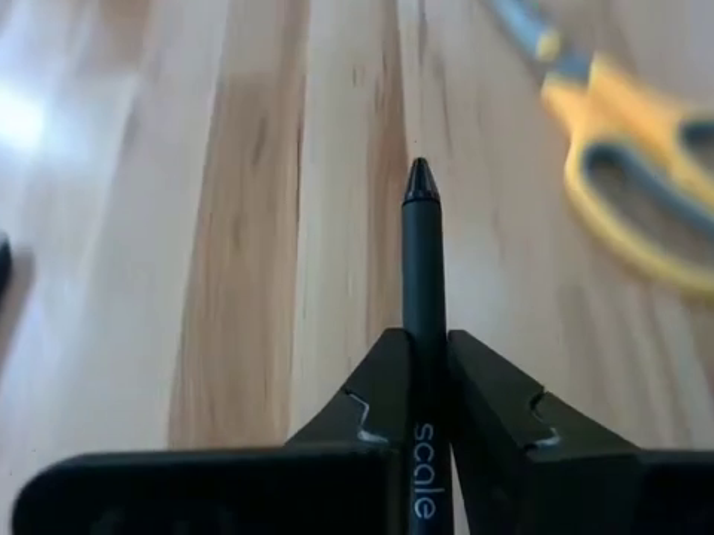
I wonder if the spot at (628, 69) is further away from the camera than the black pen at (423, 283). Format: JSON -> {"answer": true}
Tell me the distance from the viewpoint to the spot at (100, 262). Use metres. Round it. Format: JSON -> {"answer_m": 0.21}
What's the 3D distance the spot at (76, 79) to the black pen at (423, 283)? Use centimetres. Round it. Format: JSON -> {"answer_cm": 24}
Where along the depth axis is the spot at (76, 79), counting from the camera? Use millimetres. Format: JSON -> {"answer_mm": 258}
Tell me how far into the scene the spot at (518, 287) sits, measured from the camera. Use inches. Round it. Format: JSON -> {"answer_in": 6}
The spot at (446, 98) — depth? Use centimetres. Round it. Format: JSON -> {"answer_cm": 20}
